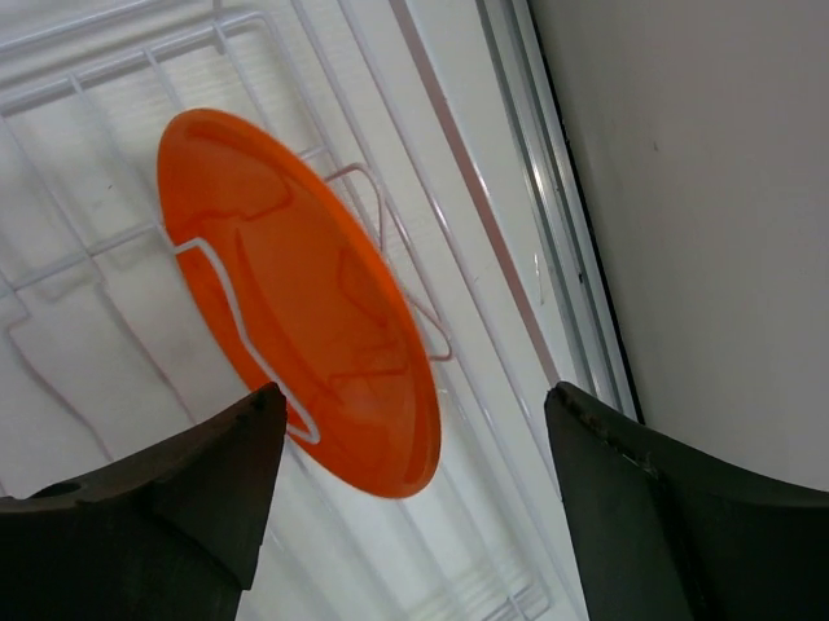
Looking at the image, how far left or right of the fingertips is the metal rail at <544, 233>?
Approximately 79 mm right.
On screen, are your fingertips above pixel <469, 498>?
Yep.
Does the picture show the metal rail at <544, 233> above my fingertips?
Yep.
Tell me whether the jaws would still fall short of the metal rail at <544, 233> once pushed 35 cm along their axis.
Nope
